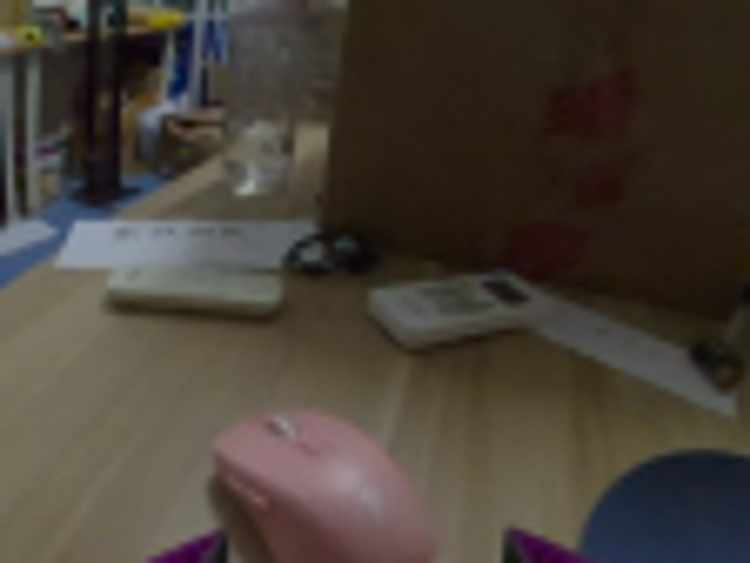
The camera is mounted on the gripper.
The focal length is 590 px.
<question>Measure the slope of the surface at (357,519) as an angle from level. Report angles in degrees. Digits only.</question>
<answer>22</answer>
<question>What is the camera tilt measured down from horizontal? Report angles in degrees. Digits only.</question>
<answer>26</answer>
